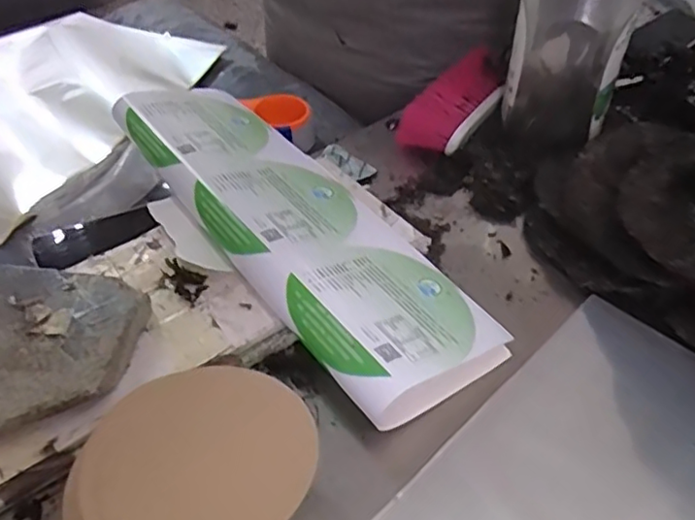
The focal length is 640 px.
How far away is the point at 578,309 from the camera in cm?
58.2

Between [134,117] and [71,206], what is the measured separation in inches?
7.03

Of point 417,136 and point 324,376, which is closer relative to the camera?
point 324,376

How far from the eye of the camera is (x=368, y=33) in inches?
37.49

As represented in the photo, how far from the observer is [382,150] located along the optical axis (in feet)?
2.467

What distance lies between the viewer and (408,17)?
3.006 ft

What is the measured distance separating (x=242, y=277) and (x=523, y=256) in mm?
277

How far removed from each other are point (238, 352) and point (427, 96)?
16.05 inches

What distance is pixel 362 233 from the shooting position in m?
0.607

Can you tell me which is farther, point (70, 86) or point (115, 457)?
point (70, 86)

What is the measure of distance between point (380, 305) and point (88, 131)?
2.960ft

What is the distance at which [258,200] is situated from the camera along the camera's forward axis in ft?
1.992

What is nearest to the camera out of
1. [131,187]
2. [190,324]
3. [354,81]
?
[190,324]

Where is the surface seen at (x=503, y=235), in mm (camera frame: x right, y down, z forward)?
(161, -26, 659)

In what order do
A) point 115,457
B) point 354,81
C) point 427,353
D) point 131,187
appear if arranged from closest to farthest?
point 115,457
point 427,353
point 131,187
point 354,81

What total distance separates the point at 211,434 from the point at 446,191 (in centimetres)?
38.0

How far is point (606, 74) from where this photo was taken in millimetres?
675

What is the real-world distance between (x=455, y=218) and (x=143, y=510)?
409mm

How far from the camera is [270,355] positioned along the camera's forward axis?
54.1cm

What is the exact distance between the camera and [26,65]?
102.7 cm

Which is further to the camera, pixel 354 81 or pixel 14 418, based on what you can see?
pixel 354 81

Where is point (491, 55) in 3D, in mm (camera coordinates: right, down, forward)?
(182, -258, 806)

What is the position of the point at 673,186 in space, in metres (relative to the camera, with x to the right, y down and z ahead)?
(0.288, -0.065, 0.565)
